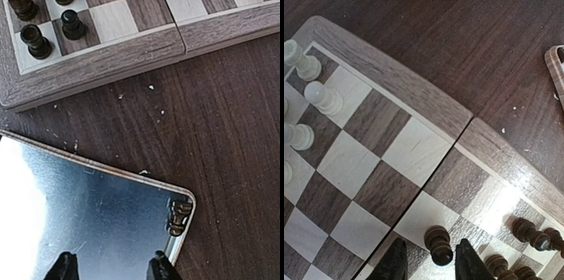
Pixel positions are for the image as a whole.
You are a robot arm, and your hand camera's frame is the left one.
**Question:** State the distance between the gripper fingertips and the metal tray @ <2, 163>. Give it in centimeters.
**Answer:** 15.0

